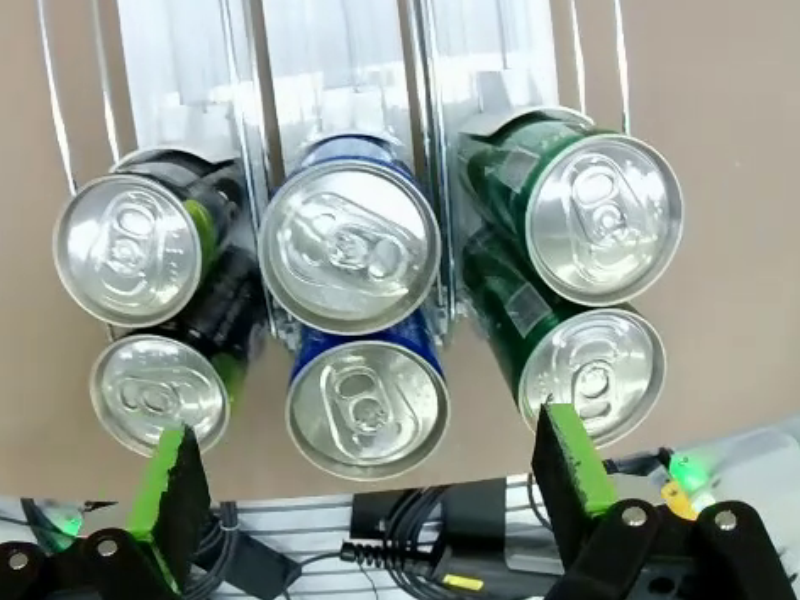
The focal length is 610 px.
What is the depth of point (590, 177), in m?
0.16
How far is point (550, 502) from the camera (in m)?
0.12
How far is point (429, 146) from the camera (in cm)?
29.4
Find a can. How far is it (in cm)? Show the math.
Location: (350, 244)
Opposite edges: (300, 167), (395, 322)
Apparent size = √((395 - 300)² + (322 - 167)²) = 182 px
Actual size ≈ 5.1 cm
Distance = focal length × actual size / apparent size = 610 × 5.1 / 182 = 17.1 cm
